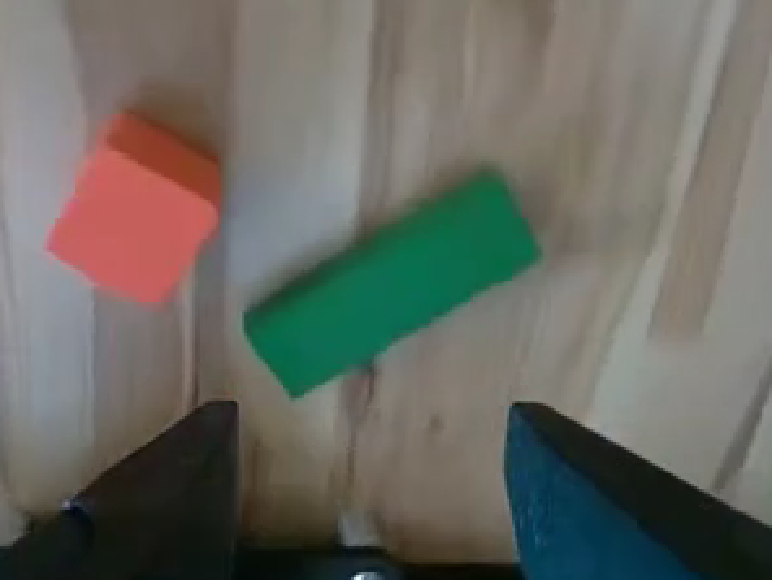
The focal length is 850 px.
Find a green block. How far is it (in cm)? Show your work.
Location: (456, 248)
Edges: (264, 359), (518, 211)
Span in the image = √((518 - 264)² + (359 - 211)²) = 294 px
Actual span ≈ 7.5 cm
Distance from the camera = focal length · actual span / span in the image = 850 · 7.5 / 294 = 21.7 cm
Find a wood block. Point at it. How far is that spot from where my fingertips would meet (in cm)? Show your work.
Where the fingertips would meet: at (388, 447), depth ≈ 11.0 cm
Wood block: at (139, 214), depth ≈ 18.3 cm
Forward = object depth - fingertip depth = 18.3 - 11.0 = 7.3 cm
Right of the fingertips ≈ -4.7 cm
Down from the fingertips ≈ -3.8 cm
Total distance = √(forward² + right² + down²) = √(7.3² + (-4.7)² + (-3.8)²) = 9.5 cm
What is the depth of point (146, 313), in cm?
22.8
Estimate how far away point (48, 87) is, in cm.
19.9
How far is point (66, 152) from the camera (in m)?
0.207
